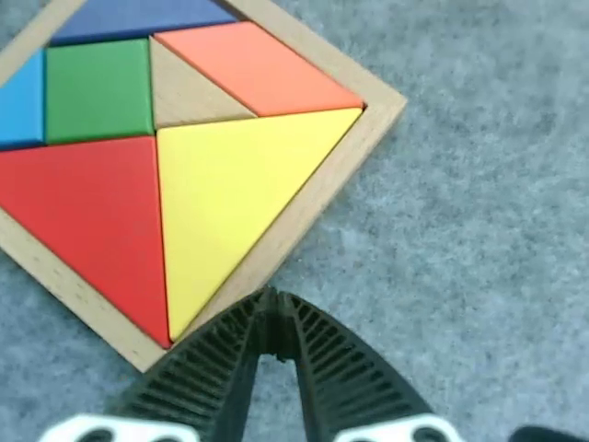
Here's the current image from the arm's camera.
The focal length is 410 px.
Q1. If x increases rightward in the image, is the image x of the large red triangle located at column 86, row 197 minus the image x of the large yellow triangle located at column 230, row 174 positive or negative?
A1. negative

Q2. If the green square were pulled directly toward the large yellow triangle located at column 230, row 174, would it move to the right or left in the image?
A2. right

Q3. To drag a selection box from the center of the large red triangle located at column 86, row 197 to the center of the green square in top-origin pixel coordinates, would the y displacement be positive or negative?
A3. negative

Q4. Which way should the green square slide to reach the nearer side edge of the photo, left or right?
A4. left

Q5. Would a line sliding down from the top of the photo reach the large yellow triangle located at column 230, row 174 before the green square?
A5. no

